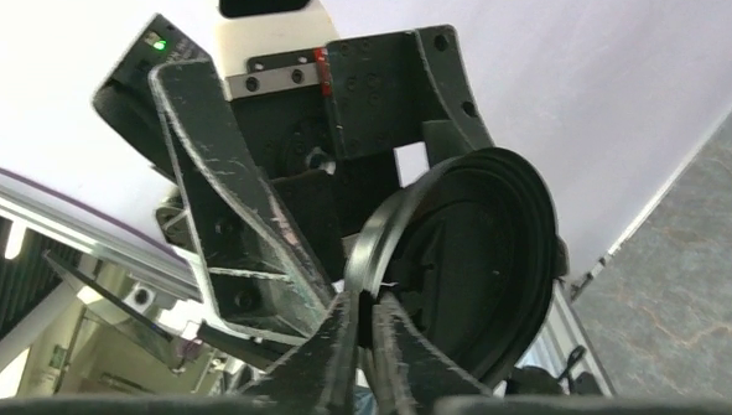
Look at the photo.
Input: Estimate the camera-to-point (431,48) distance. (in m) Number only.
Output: 0.236
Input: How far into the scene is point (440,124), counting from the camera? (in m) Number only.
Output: 0.229
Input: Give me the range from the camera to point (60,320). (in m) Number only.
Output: 4.604
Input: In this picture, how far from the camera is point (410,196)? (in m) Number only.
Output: 0.157
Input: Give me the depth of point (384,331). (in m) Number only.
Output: 0.114
